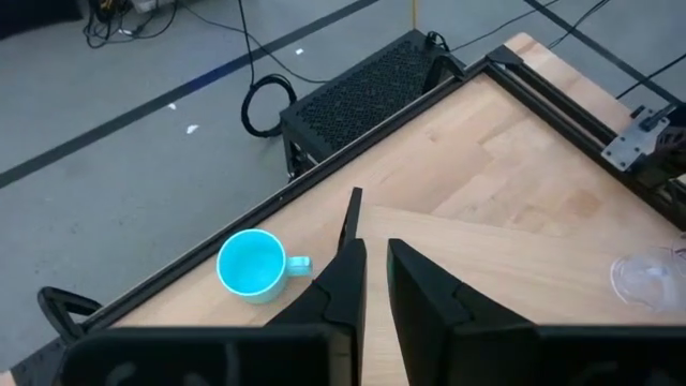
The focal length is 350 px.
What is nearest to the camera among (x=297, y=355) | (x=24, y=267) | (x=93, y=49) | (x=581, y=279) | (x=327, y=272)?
(x=297, y=355)

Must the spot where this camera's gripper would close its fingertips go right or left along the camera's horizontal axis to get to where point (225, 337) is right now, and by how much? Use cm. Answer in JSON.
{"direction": "left", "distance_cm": 2.2}

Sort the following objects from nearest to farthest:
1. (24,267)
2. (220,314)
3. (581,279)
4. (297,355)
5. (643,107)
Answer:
(297,355)
(581,279)
(220,314)
(643,107)
(24,267)

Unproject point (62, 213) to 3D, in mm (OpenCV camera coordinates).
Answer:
(-1116, 70, 1352)

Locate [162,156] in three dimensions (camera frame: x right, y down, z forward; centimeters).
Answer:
(-79.8, -17.5, 150.2)

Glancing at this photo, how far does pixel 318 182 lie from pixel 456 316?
0.536 m

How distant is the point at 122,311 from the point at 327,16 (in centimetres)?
199.2

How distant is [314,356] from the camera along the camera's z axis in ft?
0.116

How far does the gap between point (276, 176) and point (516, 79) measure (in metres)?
1.034

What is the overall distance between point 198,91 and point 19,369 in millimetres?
1484

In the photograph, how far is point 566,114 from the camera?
2.307 feet

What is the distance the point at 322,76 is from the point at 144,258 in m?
1.199

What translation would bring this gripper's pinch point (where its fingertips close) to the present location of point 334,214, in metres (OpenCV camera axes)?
(-0.028, 0.012, 0.459)

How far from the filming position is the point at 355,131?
0.983 metres

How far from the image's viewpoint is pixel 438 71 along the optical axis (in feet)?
2.411

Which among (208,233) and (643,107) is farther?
(208,233)

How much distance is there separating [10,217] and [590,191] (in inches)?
74.27

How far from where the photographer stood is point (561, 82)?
2.465 feet

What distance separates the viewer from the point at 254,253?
1.605 ft

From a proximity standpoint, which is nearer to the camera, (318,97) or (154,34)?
(318,97)

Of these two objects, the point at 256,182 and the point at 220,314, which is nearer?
the point at 220,314

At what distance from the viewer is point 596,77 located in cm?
203.3

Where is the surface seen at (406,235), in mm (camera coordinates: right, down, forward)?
(72, 46, 408)

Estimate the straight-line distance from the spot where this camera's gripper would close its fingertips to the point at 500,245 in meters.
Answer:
0.353

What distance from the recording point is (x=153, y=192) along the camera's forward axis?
142.3 cm

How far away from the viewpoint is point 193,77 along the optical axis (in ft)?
5.602

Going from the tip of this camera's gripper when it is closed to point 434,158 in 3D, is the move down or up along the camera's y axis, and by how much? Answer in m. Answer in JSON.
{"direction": "up", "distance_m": 0.089}
